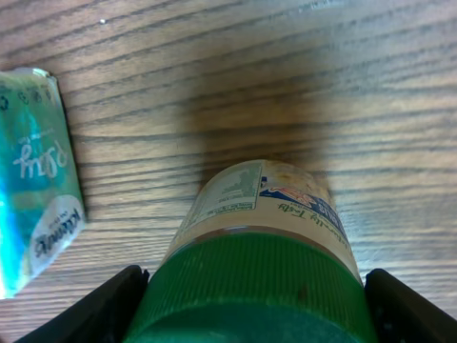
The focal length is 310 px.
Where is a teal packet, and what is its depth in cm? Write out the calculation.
Pixel: (23, 203)
Edges: (23, 69), (23, 286)
Size in the image = 286 − 69 = 217 px
True size ≈ 8.0 cm
Distance = focal length × true size / size in the image = 310 × 8.0 / 217 = 11.4 cm
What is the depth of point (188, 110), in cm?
13.1
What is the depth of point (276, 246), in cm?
7.6
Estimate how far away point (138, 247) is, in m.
0.157
